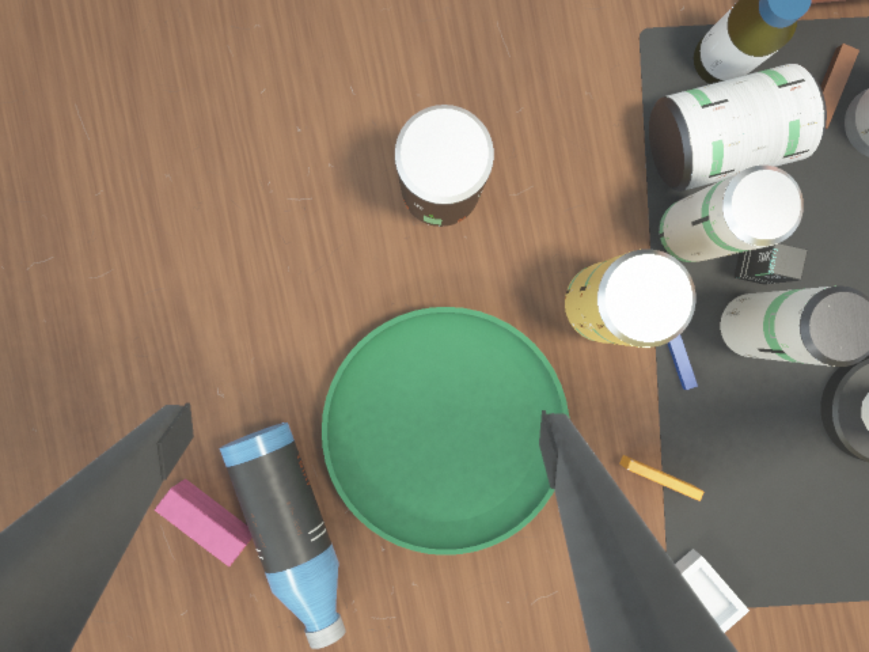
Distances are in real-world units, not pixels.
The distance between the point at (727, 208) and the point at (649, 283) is 0.068 m.
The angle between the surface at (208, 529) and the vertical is 89 deg.
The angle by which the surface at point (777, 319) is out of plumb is 0 deg.
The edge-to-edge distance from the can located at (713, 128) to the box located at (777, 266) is 0.057 m.
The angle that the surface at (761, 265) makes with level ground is 90 deg.
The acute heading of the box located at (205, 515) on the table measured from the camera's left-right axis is 38 deg.
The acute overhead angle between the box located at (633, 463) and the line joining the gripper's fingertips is 22 deg.
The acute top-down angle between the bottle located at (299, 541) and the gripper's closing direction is 69 deg.
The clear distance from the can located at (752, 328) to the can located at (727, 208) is 0.041 m.
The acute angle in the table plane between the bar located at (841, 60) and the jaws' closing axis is 69 deg.
